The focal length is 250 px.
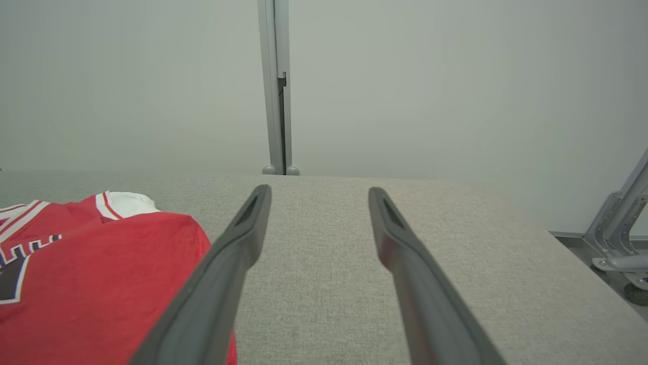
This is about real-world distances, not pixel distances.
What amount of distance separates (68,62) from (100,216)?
0.631m

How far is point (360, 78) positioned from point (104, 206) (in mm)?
550

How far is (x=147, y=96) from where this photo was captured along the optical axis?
0.641m

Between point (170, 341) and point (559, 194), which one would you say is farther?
point (559, 194)

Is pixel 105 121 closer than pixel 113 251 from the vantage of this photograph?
No

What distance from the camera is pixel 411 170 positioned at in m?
0.709

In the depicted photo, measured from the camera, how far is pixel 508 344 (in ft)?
0.605

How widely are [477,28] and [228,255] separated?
696 mm

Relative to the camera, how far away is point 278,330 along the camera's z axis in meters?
0.188

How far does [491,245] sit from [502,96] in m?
0.493

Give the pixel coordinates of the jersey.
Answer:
[102,274]

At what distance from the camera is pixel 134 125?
68.1 cm

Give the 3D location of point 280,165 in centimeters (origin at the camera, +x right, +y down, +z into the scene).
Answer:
(-12.6, -4.4, 72.7)

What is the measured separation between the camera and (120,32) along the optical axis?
57.1cm

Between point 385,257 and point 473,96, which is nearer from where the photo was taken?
point 385,257

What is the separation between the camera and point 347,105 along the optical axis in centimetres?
63.5

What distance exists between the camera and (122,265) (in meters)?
0.184

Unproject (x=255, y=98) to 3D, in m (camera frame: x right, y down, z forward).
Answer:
(-0.174, -0.211, 0.635)
